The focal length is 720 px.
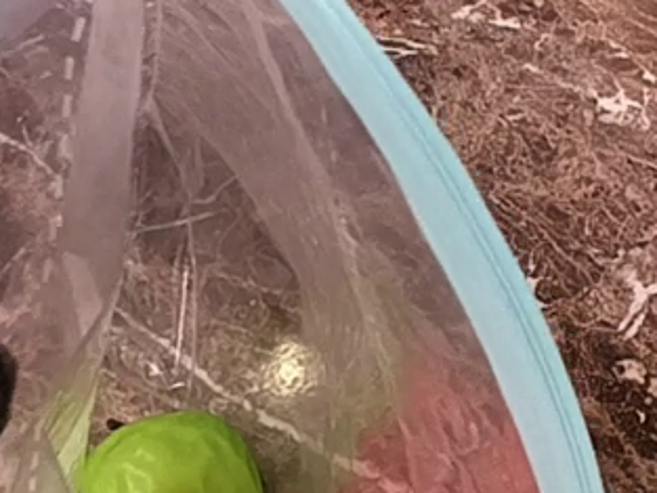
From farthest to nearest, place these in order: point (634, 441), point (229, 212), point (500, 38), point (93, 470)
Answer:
point (500, 38) > point (229, 212) > point (634, 441) > point (93, 470)

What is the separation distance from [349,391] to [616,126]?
0.702 feet

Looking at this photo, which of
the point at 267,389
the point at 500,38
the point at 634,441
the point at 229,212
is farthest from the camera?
the point at 500,38

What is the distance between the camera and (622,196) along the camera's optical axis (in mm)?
366

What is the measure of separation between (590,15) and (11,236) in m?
0.39

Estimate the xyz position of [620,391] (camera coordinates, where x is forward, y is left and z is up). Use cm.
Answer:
(31.7, -13.9, -6.5)

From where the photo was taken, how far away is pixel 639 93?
397mm

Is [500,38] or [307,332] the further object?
[500,38]

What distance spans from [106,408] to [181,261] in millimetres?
90

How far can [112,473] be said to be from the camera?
26.1 cm

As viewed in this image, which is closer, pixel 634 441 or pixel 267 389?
pixel 634 441

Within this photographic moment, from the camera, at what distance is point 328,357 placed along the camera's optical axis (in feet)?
1.15

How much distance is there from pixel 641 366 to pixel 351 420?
0.470 ft

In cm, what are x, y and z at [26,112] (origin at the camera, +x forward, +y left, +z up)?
(47.5, 21.1, 10.0)

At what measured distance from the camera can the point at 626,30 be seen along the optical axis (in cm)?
42.2

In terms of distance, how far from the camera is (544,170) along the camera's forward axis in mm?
381

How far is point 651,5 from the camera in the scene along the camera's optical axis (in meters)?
0.43

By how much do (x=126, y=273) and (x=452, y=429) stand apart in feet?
0.65

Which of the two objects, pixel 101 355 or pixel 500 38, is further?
pixel 500 38

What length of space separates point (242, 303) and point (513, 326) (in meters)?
0.29

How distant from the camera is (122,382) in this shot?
36.2 cm

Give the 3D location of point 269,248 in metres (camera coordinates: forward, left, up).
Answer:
(0.384, 0.031, -0.001)

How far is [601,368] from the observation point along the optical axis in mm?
325
